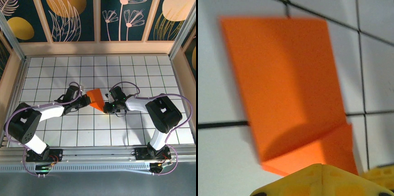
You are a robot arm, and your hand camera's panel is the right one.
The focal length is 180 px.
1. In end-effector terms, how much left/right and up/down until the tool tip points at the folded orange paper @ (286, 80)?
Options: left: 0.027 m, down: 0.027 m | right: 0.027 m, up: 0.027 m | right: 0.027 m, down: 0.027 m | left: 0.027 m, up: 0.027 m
left: 0.027 m, up: 0.027 m
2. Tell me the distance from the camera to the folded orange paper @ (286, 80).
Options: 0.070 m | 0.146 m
0.146 m
